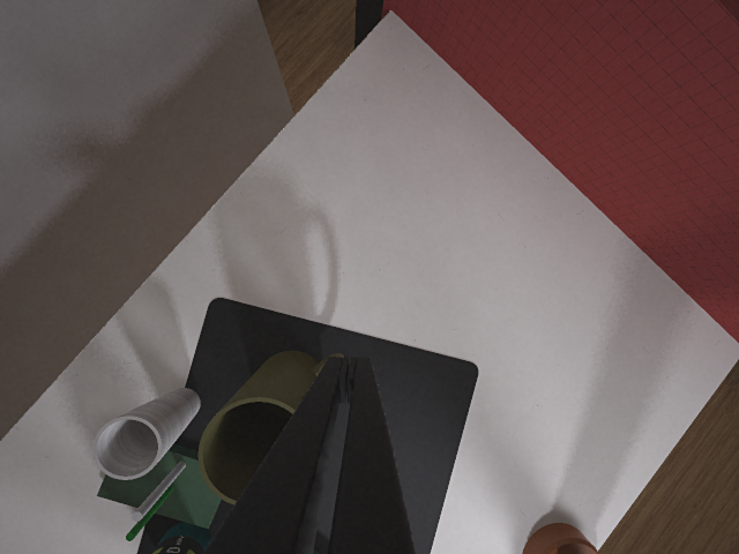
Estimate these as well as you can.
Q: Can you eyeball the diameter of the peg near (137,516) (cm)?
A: 0.8
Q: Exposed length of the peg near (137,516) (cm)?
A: 5.6
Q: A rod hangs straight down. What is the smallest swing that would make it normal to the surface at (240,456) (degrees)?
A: 90
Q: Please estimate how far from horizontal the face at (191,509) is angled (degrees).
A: 0
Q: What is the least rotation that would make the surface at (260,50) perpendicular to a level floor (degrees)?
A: 0
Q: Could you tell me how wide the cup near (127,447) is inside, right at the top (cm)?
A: 4.5
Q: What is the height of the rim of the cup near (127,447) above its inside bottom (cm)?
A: 6.3
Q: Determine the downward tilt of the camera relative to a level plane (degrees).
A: 85
